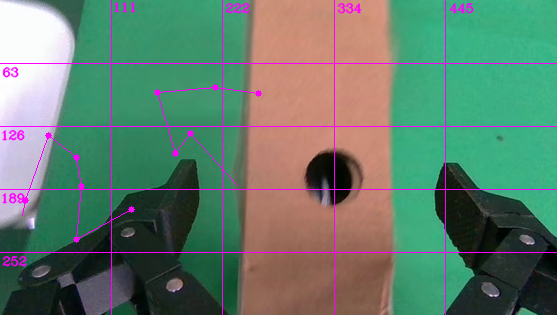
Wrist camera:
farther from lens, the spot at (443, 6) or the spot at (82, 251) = the spot at (443, 6)
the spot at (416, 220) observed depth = 14.1 in
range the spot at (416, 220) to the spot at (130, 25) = 13.3 in
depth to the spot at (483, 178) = 14.3 in
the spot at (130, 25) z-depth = 14.7 in
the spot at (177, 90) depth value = 14.3 in
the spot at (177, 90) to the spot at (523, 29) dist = 14.4 in
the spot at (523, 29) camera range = 15.2 in
